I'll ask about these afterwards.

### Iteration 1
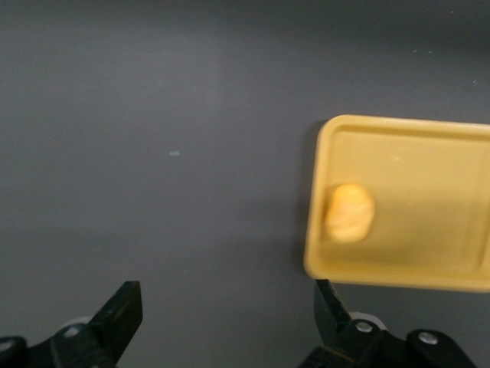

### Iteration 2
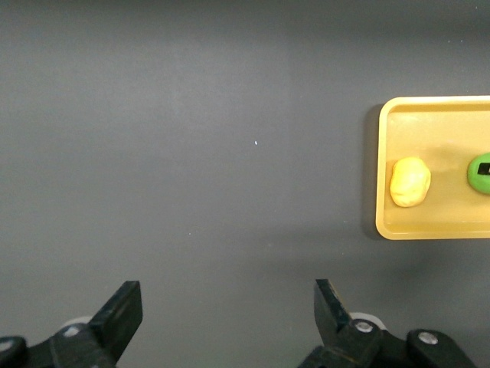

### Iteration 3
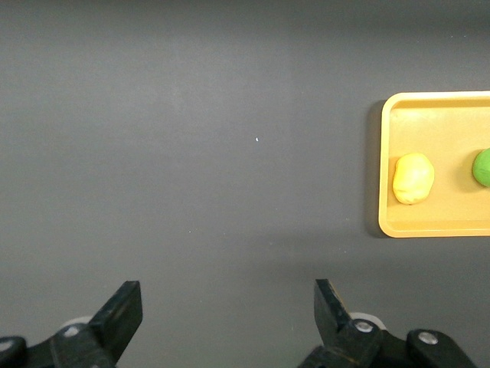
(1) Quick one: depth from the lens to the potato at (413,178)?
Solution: about 20.6 inches
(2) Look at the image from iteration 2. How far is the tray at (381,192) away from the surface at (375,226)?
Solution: about 2.9 inches
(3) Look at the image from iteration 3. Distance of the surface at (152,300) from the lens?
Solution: about 23.4 inches
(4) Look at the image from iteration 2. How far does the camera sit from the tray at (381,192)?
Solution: about 21.9 inches
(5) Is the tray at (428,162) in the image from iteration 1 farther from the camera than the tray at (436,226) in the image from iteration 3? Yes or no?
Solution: no
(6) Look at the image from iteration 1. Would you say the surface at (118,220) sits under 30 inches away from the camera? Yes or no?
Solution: yes
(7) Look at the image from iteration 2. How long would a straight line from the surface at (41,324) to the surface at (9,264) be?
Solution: about 5.5 inches
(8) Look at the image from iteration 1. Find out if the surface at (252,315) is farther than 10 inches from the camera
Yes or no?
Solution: yes
